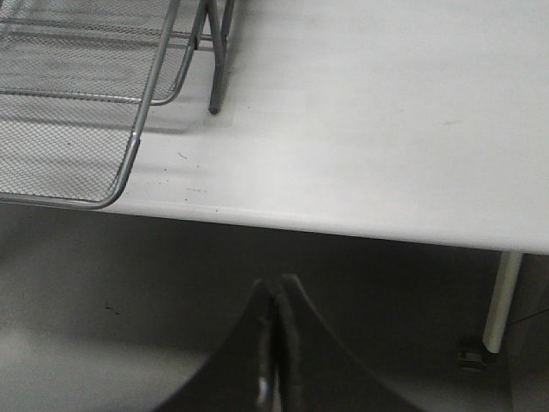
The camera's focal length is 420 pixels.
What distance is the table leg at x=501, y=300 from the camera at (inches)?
32.3
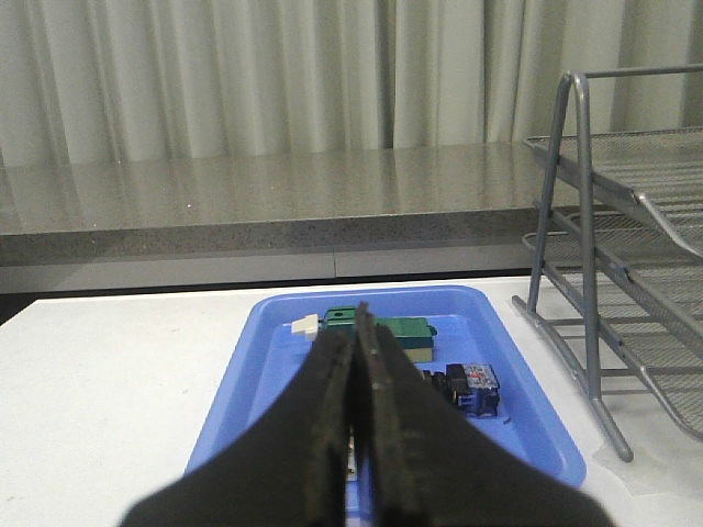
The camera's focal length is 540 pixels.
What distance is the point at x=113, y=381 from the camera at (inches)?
21.0
